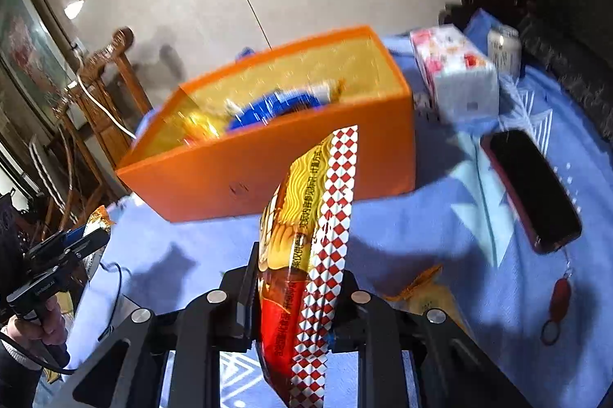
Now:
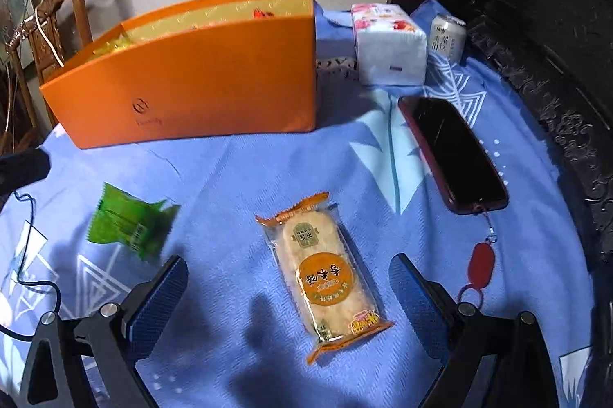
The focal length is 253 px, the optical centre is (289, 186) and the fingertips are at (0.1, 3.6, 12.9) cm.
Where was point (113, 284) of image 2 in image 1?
[244, 360]
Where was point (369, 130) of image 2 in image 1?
[464, 186]
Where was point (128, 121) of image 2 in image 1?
[226, 201]
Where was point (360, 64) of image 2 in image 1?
[440, 105]
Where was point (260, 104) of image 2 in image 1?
[365, 178]
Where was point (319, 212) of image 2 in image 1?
[437, 285]
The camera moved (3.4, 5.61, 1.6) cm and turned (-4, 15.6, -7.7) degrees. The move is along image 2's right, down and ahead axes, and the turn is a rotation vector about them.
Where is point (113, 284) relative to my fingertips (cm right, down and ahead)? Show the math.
Same point in image 1: (244, 360)
Lens distortion: too large to triangulate
Depth by eye ≈ 15.9 cm
Right of the camera ≈ -14.4 cm
Down from the camera ≈ 8.0 cm
Offset = (right, down, depth) - fingertips = (-14.4, 8.0, 15.9) - (0.1, 3.6, 12.9) = (-14.5, 4.4, 3.0) cm
Would the fingertips close on that exact spot? no
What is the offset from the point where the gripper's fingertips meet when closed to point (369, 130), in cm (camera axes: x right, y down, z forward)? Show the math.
Same point in image 1: (464, 186)
Lens distortion: too large to triangulate
Depth by eye ≈ 22.3 cm
Right of the camera ≈ 7.5 cm
Down from the camera ≈ -5.2 cm
Offset = (right, down, depth) - fingertips = (7.5, -5.2, 22.3) - (0.1, 3.6, 12.9) = (7.4, -8.8, 9.4) cm
Would the fingertips close on that exact spot? no
